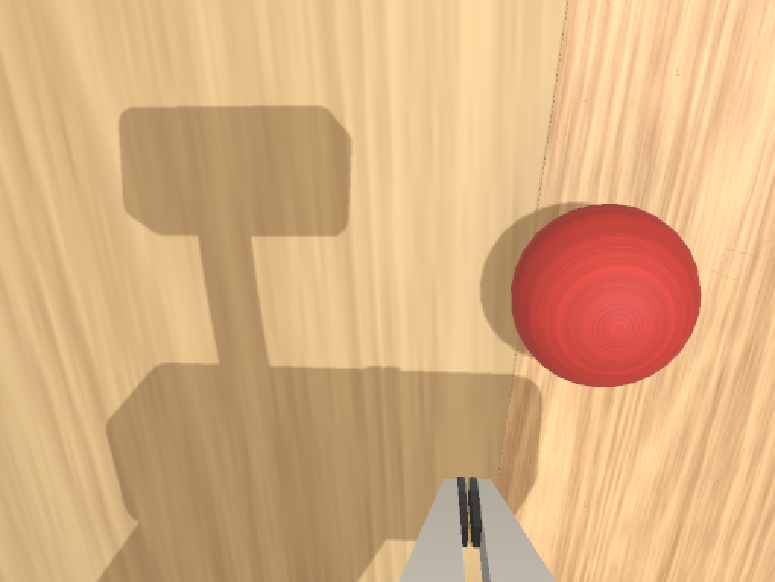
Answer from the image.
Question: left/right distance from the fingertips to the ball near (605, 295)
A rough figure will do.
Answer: 0.04 m to the right

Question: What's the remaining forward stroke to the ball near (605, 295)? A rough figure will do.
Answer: About 0.05 m

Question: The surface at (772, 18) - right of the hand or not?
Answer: Yes

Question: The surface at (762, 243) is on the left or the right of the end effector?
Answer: Right

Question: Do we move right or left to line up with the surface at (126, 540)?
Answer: Left

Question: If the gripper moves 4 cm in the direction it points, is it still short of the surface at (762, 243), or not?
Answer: Yes

